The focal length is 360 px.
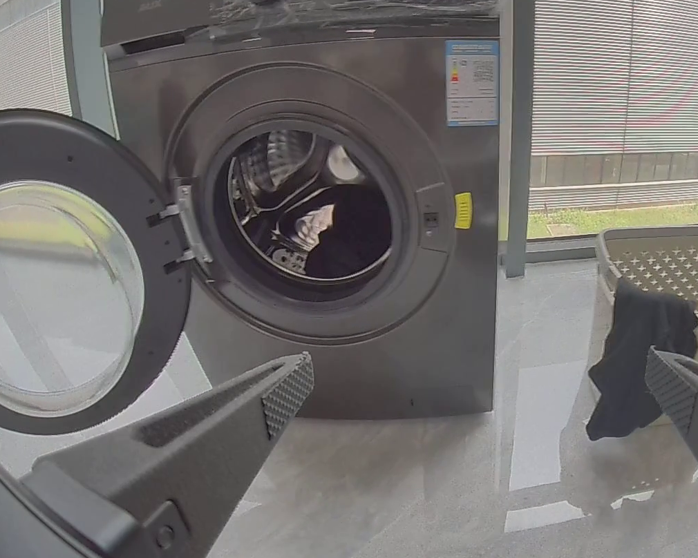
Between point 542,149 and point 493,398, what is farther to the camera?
point 542,149

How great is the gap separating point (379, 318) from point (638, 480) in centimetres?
55.6

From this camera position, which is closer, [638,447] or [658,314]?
[658,314]

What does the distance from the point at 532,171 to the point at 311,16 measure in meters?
0.895

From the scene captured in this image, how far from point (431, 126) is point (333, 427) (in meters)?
0.640

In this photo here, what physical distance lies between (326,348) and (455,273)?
0.882ft

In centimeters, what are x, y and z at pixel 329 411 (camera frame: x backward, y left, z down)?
(-77.4, 4.8, 27.3)

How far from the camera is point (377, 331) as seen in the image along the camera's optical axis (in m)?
0.625

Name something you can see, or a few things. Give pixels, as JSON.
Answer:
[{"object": "drum", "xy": [341, 230]}]

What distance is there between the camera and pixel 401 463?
0.686 metres

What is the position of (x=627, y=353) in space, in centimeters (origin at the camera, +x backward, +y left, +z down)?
(-44.1, -39.6, 13.7)

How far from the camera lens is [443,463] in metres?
0.665

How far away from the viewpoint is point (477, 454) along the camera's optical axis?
0.658 meters

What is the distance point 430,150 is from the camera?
436mm

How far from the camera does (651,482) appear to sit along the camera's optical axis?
0.483 metres

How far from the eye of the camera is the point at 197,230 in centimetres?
59.1

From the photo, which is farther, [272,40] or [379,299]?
[379,299]

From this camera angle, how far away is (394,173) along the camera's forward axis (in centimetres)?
47.2
